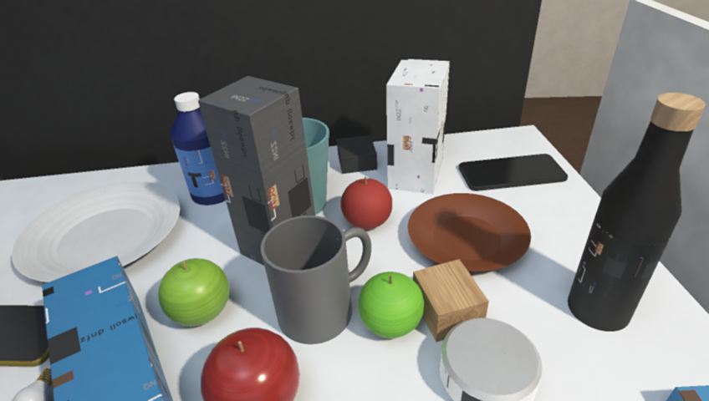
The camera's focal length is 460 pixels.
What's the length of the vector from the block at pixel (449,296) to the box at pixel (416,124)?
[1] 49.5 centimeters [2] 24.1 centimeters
2
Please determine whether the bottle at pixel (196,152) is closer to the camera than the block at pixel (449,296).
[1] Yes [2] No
2
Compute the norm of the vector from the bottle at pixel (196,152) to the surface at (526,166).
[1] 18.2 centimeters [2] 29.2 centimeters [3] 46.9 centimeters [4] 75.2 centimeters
3
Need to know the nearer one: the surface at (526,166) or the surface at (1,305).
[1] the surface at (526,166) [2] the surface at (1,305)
2
